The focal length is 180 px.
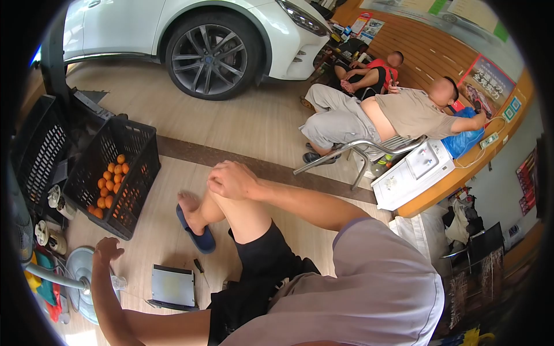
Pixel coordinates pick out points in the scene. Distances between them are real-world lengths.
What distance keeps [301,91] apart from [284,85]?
0.23 meters

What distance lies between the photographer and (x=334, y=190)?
130.9 cm

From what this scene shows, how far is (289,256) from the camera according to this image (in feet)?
1.64

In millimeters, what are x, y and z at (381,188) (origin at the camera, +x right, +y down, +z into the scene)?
(912, 94, 1369)

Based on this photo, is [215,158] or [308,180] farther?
[308,180]

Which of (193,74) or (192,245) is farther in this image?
(193,74)

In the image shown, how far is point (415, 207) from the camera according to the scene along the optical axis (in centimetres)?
121.3

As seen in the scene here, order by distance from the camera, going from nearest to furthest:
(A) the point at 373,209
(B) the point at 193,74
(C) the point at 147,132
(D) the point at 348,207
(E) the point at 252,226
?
(D) the point at 348,207
(E) the point at 252,226
(C) the point at 147,132
(B) the point at 193,74
(A) the point at 373,209

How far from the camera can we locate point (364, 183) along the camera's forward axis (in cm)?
145.1

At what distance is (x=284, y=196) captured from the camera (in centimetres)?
39.0

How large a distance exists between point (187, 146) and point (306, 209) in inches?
35.51

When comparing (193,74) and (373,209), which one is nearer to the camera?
(193,74)

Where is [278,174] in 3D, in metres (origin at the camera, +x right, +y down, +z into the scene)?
(0.003, -0.023, 1.147)

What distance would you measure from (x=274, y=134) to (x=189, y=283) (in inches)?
45.08

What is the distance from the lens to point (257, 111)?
1406 mm

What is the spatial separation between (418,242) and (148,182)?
2.04m

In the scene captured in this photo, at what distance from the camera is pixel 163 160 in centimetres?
84.4

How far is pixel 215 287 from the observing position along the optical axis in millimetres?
634

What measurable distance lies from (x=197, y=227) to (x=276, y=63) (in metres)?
1.11

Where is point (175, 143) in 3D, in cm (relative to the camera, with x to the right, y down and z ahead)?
(-63.5, -21.2, 95.5)

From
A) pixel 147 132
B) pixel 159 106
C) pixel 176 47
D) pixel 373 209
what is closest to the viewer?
pixel 147 132

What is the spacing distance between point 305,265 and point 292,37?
123.3 cm

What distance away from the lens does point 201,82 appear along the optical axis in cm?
110.2
